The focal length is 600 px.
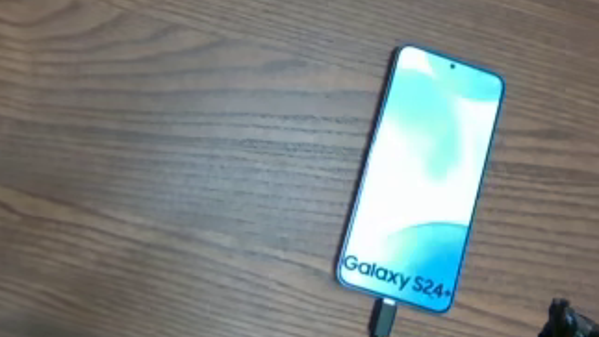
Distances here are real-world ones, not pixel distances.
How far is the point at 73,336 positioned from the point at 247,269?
0.109 m

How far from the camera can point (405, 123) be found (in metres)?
0.391

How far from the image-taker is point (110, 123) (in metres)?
0.351

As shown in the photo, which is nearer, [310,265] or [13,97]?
[13,97]

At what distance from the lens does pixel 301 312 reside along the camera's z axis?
374mm

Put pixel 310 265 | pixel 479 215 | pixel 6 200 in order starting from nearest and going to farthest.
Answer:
pixel 6 200
pixel 310 265
pixel 479 215

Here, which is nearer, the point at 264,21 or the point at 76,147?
the point at 76,147

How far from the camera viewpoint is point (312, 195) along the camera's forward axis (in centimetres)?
38.0

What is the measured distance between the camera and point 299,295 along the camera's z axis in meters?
0.374

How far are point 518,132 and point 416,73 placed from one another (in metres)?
0.082

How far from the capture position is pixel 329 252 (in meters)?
0.380

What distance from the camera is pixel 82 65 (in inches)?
13.75

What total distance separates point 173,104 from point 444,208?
18.0 cm

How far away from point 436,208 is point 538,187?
0.077m

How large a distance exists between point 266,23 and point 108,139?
0.124 m

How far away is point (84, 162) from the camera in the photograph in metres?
0.346

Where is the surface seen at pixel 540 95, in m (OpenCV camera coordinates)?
(0.158, -0.050, 0.425)

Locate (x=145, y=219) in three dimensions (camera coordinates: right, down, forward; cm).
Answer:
(-9.2, 3.0, 35.3)

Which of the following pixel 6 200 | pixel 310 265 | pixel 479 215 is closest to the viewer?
pixel 6 200

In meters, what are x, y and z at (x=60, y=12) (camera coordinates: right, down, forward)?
(-0.146, -0.096, 0.348)

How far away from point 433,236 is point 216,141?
5.74 inches

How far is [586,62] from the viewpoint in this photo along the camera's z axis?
1.432 feet

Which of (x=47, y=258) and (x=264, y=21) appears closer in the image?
(x=47, y=258)
